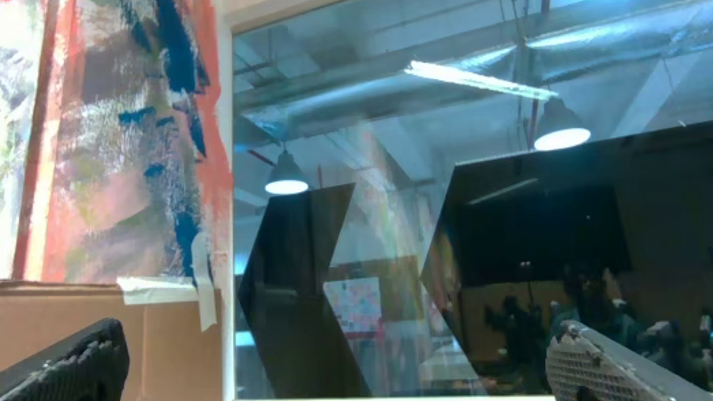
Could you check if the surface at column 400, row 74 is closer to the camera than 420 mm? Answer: No
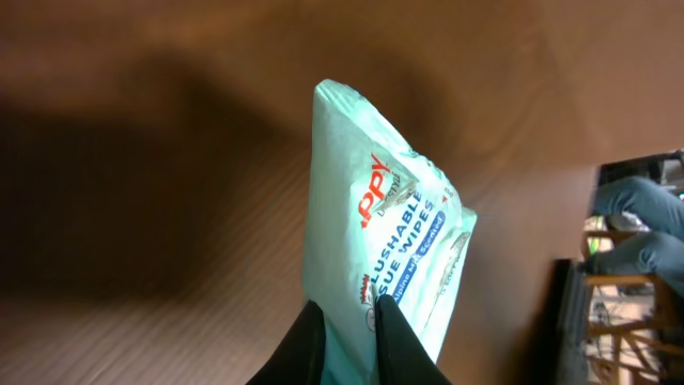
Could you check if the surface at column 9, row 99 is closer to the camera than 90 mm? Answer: No
